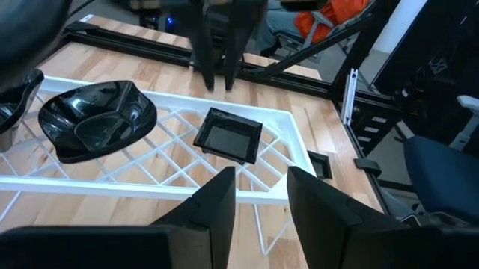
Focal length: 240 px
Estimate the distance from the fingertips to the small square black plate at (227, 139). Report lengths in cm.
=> 15.4 centimetres
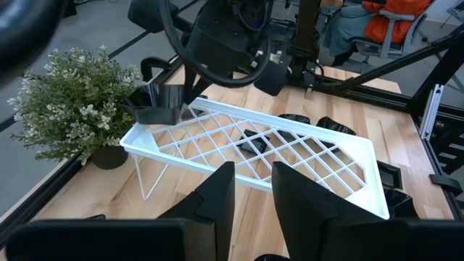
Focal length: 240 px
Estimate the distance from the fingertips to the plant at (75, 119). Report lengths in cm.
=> 32.8 centimetres
